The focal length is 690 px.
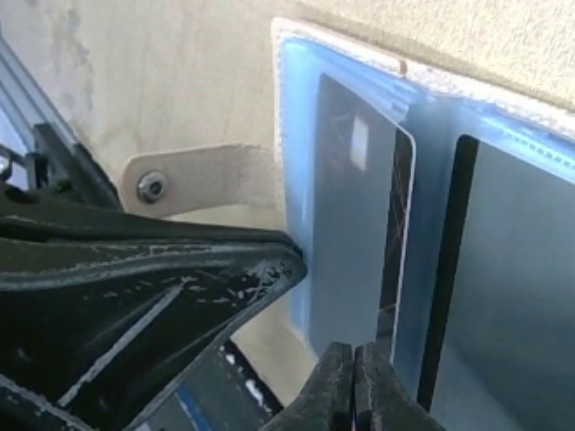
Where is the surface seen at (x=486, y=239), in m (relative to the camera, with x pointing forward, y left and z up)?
(0.144, -0.043, -0.005)

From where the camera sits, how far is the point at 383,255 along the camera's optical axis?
174 millimetres

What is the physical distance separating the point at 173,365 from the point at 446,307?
0.091 meters

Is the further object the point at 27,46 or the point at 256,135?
the point at 27,46

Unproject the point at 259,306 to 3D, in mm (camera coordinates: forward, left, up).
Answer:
(210, 8, -28)

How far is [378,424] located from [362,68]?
0.101 m

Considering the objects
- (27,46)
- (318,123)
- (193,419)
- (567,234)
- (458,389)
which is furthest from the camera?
(27,46)

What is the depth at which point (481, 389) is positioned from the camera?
155mm

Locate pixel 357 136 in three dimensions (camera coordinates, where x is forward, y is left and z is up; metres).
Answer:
(0.173, -0.018, 0.019)

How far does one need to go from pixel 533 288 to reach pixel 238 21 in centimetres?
14.2

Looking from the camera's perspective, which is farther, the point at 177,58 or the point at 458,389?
the point at 177,58

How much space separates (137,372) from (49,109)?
1.101 feet

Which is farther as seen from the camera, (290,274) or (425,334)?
(290,274)

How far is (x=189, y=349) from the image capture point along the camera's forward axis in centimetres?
21.1

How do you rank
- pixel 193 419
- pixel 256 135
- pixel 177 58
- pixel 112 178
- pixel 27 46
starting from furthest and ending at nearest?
1. pixel 27 46
2. pixel 112 178
3. pixel 193 419
4. pixel 177 58
5. pixel 256 135

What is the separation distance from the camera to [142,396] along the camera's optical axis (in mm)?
211

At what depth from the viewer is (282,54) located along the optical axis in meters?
0.202

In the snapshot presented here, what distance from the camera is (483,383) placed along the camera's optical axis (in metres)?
0.154

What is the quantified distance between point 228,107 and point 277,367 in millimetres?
98

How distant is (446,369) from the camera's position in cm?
16.5

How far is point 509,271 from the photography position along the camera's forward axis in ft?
0.458

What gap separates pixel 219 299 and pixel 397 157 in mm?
74

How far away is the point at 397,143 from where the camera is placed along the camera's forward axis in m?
0.159
